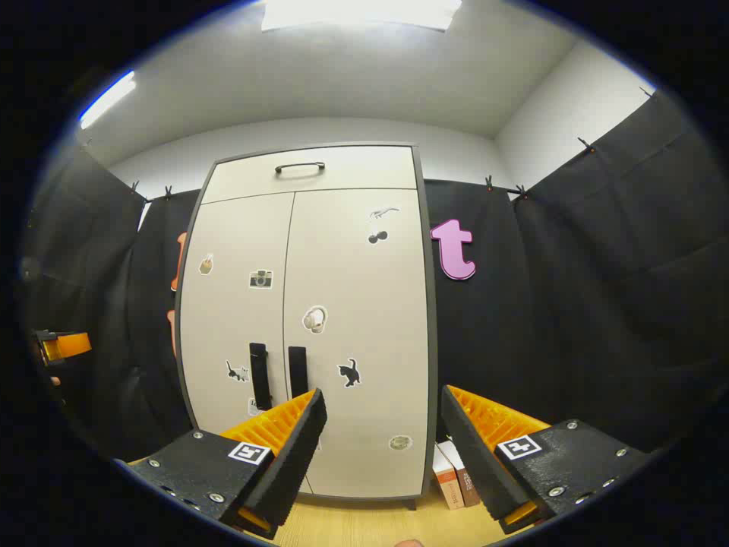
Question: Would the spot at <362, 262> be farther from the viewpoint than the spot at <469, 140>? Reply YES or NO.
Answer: NO

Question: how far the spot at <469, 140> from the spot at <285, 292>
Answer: 2.767 m

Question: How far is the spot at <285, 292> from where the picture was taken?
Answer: 0.428 m

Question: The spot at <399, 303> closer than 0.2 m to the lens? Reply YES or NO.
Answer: NO

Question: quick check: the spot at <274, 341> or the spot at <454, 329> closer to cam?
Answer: the spot at <274, 341>

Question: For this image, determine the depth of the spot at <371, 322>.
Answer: 0.409 m

